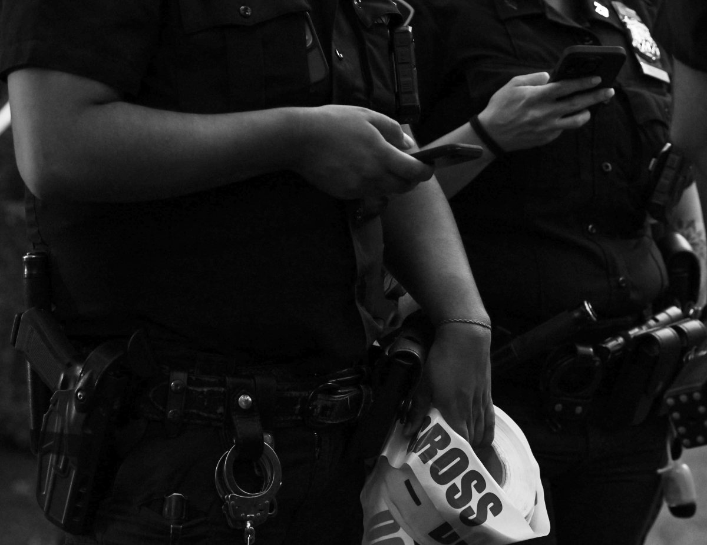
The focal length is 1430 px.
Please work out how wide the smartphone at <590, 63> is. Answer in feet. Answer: 0.2
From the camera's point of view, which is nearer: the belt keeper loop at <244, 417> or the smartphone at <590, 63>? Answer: belt keeper loop
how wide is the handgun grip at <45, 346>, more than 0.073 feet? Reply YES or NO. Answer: YES
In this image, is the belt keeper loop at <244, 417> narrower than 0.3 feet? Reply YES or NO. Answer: YES
